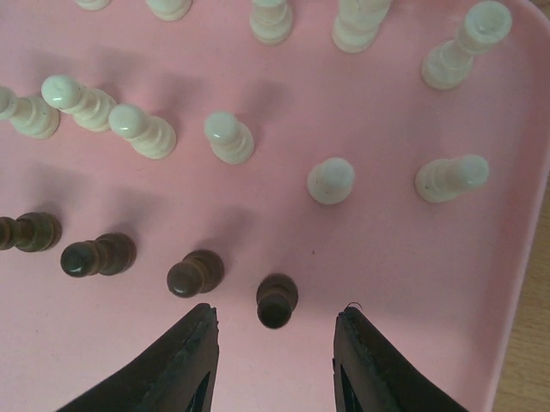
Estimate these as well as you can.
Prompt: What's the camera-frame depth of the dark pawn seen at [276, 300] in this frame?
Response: 10.1 cm

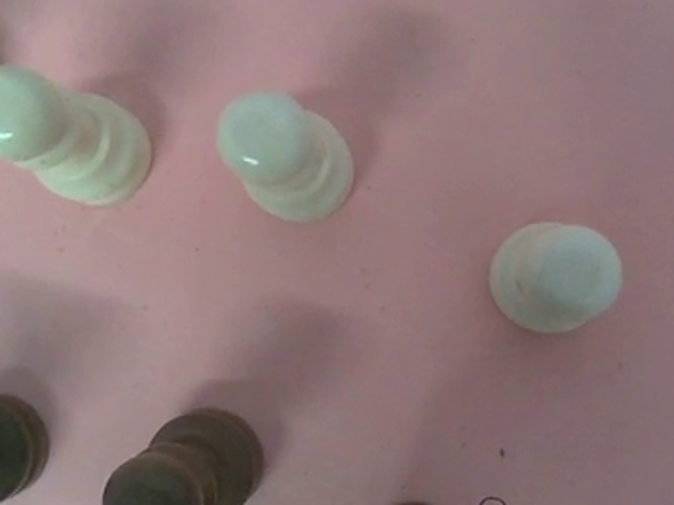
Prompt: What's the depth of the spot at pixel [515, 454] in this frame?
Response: 10.6 cm

